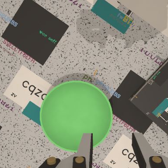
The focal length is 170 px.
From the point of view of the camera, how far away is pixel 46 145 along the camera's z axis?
0.334 m

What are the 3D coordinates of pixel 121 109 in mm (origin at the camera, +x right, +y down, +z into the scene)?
(71, 49, 317)

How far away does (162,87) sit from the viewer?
0.954 ft

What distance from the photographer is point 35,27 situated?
1.033 ft

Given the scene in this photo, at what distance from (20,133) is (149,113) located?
252 millimetres

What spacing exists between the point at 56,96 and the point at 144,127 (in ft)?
0.589

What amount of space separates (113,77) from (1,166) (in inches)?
11.30

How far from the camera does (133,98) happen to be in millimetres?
297

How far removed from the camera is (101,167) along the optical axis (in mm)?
330

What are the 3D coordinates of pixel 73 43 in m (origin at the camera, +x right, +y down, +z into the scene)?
(-0.019, -0.075, 0.312)

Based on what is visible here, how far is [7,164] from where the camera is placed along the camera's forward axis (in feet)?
1.126

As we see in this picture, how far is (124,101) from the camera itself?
31.5cm

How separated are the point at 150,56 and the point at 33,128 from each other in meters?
0.266

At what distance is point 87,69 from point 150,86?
11.9 centimetres

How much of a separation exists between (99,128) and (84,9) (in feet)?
0.731

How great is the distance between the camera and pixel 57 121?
1.052ft

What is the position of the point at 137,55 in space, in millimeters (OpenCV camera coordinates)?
(100, -53, 306)

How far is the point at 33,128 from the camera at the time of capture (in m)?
0.333
